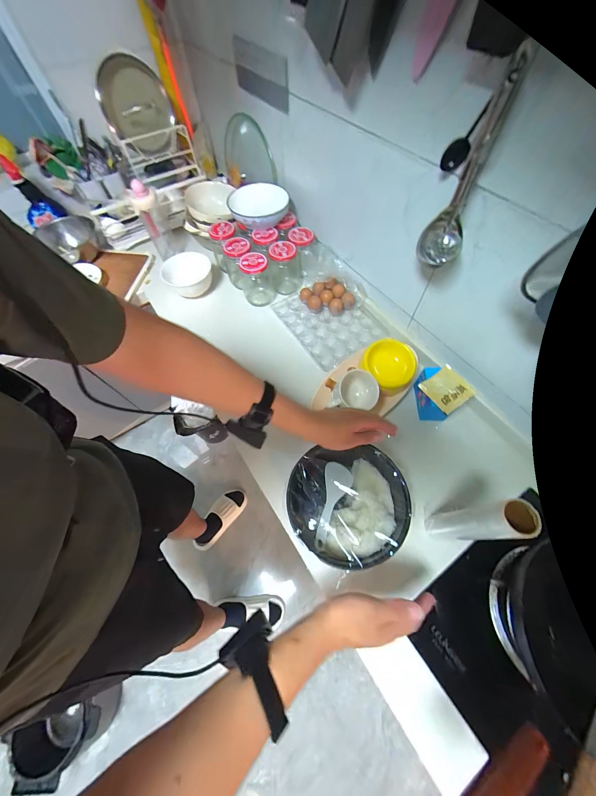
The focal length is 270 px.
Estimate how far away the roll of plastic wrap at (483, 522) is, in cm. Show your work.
Edge pixels: (424, 523), (541, 519)
Physical size ≈ 19.5 cm
Apparent size = √((541 − 424)² + (523 − 519)²) = 117 px
Distance from the camera = focal length × physical size ÷ apparent size = 270 × 19.5 ÷ 117 = 45.0 cm
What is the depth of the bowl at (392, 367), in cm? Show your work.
Edge pixels: (359, 364), (417, 364)
Physical size ≈ 14.1 cm
Apparent size = 417 − 359 = 58 px
Distance from the camera = focal length × physical size ÷ apparent size = 270 × 14.1 ÷ 58 = 65.6 cm
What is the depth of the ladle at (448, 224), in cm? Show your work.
Edge pixels: (536, 41), (428, 268)
Physical size ≈ 40.4 cm
Apparent size = √((536 − 428)² + (268 − 41)²) = 251 px
Distance from the camera = focal length × physical size ÷ apparent size = 270 × 40.4 ÷ 251 = 43.5 cm
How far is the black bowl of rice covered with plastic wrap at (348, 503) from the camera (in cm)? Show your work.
Edge pixels: (286, 508), (411, 508)
Physical size ≈ 24.3 cm
Apparent size = 411 − 286 = 125 px
Distance from the camera = focal length × physical size ÷ apparent size = 270 × 24.3 ÷ 125 = 52.5 cm
